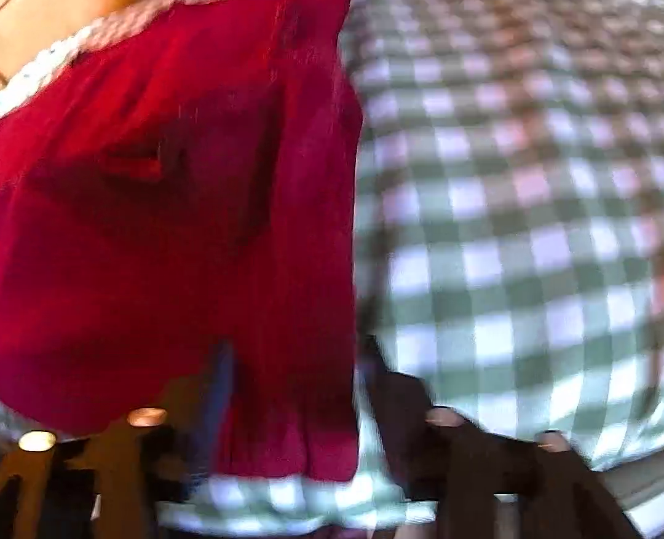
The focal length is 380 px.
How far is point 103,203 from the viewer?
0.513 ft

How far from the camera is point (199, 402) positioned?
80 millimetres

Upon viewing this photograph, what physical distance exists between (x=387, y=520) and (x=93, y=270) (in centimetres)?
16.2

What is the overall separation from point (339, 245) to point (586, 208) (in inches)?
4.17

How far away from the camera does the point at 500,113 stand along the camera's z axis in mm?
159

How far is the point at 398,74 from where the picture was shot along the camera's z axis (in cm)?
18.3

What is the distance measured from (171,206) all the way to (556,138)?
0.175 metres

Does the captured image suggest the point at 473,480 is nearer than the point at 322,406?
Yes

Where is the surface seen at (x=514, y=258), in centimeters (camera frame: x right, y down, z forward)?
(7.0, -0.4, 13.5)

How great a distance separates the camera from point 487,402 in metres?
0.124

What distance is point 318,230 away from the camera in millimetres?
137

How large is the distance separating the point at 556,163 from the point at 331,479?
0.502 feet

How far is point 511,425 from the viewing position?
0.395 feet

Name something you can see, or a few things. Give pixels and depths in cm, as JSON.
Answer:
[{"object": "red garment", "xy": [143, 243], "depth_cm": 14.7}, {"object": "checked cover", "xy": [573, 212], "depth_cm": 13.4}]

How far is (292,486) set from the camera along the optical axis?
12.3cm

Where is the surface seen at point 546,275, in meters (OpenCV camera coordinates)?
(0.082, 0.003, 0.130)

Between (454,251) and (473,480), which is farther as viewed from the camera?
(454,251)

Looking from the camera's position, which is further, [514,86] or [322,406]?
[514,86]
